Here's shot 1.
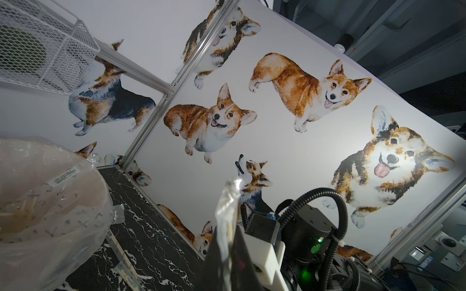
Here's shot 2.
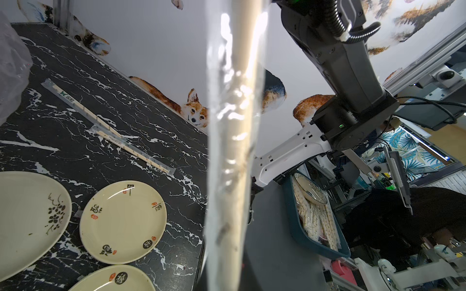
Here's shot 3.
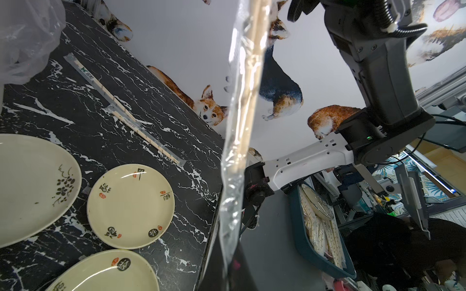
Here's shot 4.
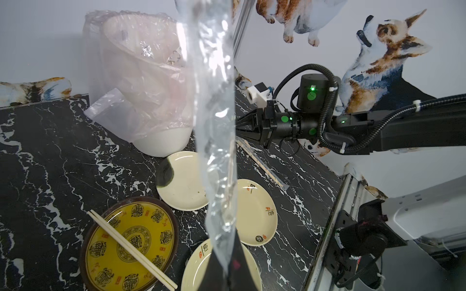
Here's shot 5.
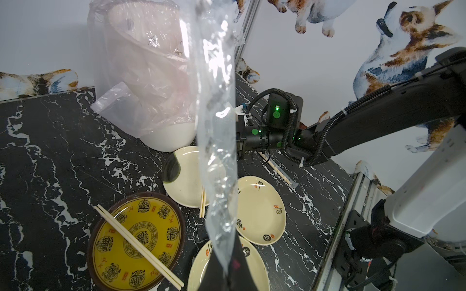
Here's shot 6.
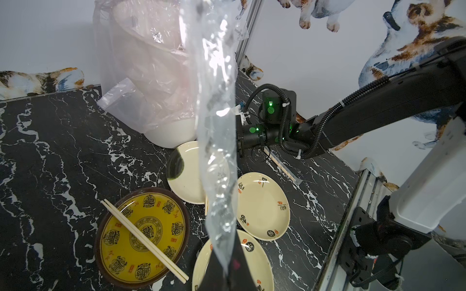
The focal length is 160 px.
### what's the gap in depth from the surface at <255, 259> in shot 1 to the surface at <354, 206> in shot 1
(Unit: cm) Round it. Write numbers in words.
Forty-seven centimetres.

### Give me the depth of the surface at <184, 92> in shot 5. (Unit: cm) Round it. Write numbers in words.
Twenty-six centimetres.

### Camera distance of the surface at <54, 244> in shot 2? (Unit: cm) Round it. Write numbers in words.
Twenty-six centimetres.

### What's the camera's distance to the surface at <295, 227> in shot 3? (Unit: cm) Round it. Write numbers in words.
Sixty-two centimetres.

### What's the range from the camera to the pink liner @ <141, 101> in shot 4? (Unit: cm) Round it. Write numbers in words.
Twenty-six centimetres.

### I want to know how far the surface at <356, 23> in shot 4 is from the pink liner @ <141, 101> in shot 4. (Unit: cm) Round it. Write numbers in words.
Sixty-five centimetres.

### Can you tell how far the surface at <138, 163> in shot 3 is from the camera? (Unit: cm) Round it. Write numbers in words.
Thirty-seven centimetres.

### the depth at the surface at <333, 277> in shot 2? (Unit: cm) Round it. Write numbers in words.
Sixty centimetres.

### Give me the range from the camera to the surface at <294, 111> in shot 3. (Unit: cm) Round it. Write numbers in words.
Sixty-four centimetres.

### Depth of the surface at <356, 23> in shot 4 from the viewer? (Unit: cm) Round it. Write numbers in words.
Fifty centimetres.

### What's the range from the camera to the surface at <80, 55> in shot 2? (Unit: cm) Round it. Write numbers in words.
Fifty-two centimetres.

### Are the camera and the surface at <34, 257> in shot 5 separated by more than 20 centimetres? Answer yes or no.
Yes.

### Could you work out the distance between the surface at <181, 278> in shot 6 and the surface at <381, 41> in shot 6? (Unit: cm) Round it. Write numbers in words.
Seventy-five centimetres.

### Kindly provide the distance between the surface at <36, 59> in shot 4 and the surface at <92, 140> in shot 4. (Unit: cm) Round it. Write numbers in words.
Twenty-two centimetres.

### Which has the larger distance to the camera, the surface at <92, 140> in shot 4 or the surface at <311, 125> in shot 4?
The surface at <92, 140> in shot 4.

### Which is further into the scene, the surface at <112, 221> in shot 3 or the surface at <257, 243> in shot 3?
The surface at <257, 243> in shot 3.

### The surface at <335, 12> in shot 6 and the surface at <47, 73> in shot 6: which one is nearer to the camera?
The surface at <47, 73> in shot 6.

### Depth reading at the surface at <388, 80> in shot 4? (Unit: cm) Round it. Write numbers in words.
Fifty centimetres.

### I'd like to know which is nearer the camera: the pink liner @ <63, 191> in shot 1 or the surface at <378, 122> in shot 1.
The pink liner @ <63, 191> in shot 1.

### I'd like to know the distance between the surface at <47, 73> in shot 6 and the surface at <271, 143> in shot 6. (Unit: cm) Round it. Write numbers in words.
Fifty-eight centimetres.

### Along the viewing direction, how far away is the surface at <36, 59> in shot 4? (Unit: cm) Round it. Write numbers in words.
Thirty-eight centimetres.

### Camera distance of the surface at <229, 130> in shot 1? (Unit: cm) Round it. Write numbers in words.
Seventy-two centimetres.

